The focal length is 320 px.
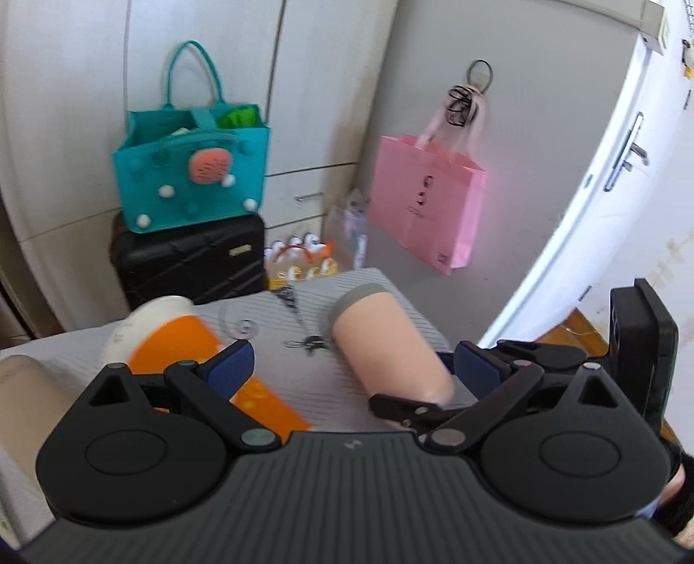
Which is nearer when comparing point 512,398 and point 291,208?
point 512,398

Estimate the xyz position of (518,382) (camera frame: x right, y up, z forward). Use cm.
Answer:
(4.8, -3.2, 7.9)

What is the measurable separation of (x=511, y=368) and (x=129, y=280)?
2.178 ft

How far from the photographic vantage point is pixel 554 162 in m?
0.527

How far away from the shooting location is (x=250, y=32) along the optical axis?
1.809 feet

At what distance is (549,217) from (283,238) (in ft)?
2.617

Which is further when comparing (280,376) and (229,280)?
(229,280)

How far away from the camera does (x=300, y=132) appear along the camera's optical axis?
2.722 ft

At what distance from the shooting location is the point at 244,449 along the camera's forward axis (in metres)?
0.056

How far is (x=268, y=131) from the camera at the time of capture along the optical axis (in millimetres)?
556

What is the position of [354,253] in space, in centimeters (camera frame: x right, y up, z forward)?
(1.0, 5.0, 106.6)

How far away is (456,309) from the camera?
2.730 ft

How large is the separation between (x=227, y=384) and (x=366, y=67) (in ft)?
3.070

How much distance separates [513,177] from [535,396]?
0.654 meters

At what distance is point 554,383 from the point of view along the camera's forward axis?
8.0 cm

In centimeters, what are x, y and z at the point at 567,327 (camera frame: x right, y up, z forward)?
(116.1, -31.5, 143.3)

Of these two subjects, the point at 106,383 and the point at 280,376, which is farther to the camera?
the point at 280,376

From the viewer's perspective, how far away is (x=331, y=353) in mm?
275

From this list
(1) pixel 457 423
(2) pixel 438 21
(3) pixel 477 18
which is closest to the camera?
(1) pixel 457 423

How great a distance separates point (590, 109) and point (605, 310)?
4.142 ft

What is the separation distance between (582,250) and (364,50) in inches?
33.47

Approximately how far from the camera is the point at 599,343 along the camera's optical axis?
127.7 cm

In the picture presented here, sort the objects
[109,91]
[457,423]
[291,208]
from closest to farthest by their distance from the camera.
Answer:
[457,423] < [109,91] < [291,208]
